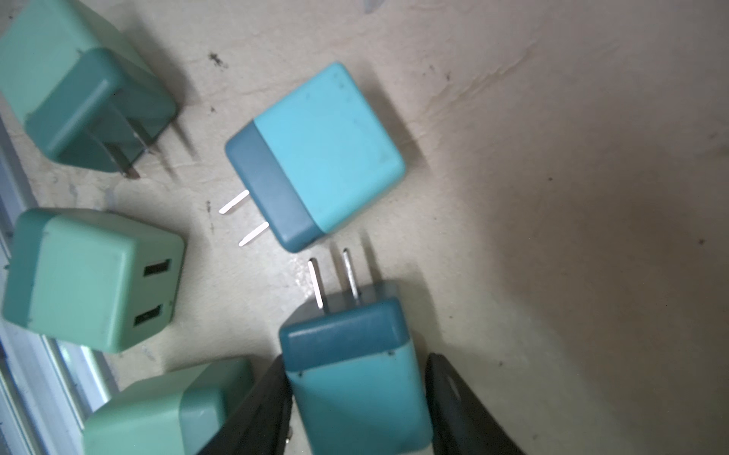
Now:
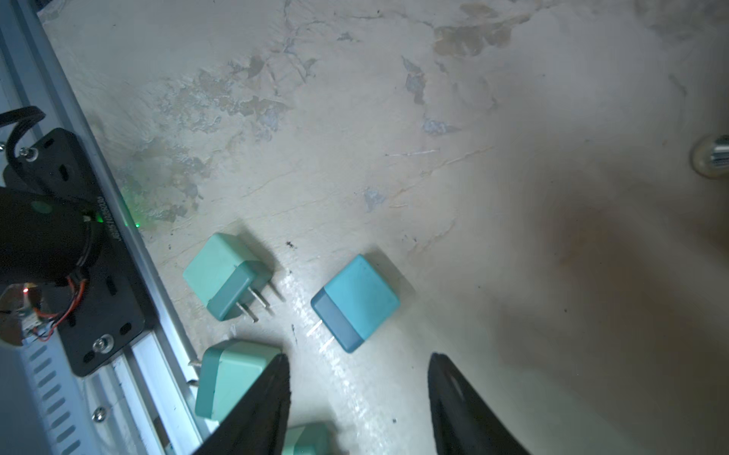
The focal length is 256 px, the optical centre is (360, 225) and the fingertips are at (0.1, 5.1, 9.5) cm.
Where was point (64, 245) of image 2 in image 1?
out of view
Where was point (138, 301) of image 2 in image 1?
out of view
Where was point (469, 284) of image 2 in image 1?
[534, 174]
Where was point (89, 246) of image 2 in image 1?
out of view
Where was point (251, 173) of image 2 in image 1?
out of view
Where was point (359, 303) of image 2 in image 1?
[322, 158]
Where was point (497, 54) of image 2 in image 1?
out of view
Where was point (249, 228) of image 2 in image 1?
[146, 21]
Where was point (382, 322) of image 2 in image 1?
[363, 205]
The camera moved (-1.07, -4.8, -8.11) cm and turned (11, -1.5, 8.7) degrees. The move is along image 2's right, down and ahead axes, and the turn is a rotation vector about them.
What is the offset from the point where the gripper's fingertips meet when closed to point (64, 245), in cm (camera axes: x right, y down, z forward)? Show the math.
Same point in image 1: out of view, so can't triangulate
Estimated depth ≈ 19.0 cm
Right of the camera ≈ -22.1 cm
Down from the camera ≈ 1.4 cm
Offset = (right, down, depth) − fingertips = (-22.1, 1.4, 19.0) − (0.1, 5.1, 9.5) = (-22.2, -3.7, 9.5) cm
Between the fingers? no
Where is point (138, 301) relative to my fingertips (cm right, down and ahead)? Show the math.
Same point in image 1: out of view, so can't triangulate
Estimated depth ≈ 20.1 cm
Right of the camera ≈ -17.5 cm
Down from the camera ≈ 5.6 cm
Offset = (right, down, depth) − fingertips = (-17.5, 5.6, 20.1) − (0.1, 5.1, 9.5) = (-17.6, 0.5, 10.6) cm
Between the fingers? no
